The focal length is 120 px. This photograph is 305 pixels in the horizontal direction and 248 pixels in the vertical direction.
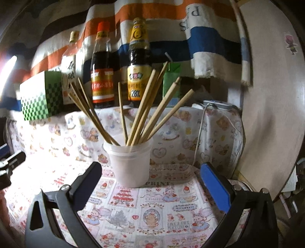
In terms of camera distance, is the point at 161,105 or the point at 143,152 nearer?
the point at 161,105

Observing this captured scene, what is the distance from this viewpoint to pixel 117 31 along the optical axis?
0.834 ft

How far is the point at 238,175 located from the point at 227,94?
0.834 ft

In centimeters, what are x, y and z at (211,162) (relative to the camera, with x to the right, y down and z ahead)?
(16.2, 9.0, 27.8)

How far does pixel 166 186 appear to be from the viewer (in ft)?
0.744

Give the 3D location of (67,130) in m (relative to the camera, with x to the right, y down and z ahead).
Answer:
(-0.237, 0.005, 0.266)

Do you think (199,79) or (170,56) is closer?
(170,56)

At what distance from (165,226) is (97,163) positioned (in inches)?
5.70

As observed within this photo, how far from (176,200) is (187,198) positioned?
0.024 m

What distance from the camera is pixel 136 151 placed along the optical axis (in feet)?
0.613

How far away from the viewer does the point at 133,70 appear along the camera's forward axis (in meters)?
0.240

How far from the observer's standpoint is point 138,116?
0.163 m

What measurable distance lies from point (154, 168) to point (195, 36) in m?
0.328

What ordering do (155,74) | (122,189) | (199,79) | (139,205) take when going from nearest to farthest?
(155,74), (139,205), (122,189), (199,79)

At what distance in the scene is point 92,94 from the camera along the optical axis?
0.895ft

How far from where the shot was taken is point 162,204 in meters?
0.180

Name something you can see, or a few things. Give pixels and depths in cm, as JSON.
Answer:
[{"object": "plastic cup", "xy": [131, 162], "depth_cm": 19.4}]

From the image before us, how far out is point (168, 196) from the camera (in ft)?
0.648
